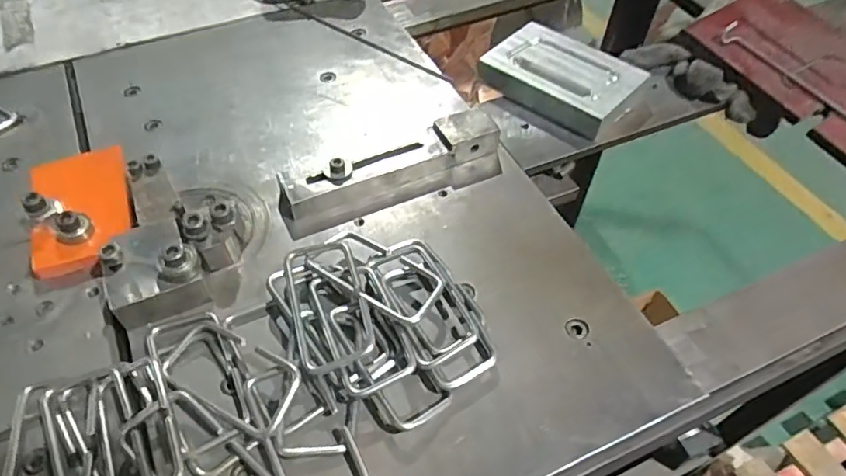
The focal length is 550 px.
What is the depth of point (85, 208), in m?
0.454
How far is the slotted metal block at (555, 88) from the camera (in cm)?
55.2
